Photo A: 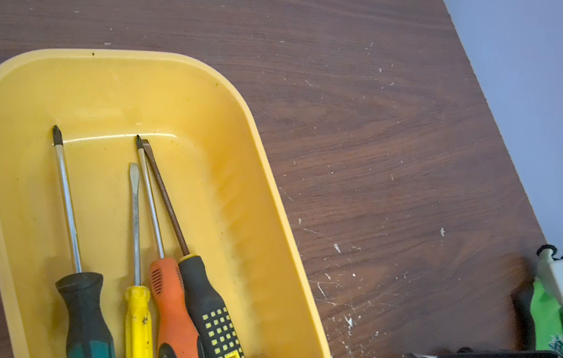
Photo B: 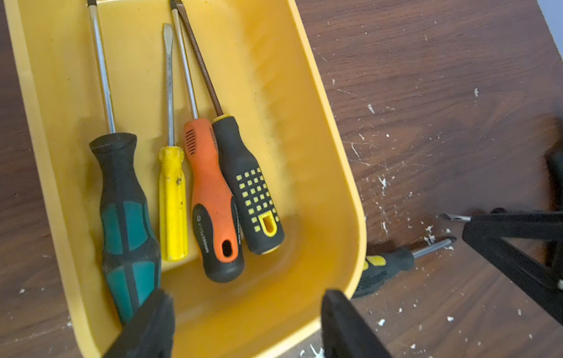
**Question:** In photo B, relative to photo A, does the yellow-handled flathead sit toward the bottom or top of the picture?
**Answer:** top

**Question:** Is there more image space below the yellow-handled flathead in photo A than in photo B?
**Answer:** no

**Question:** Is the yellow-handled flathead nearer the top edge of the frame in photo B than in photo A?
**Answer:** yes

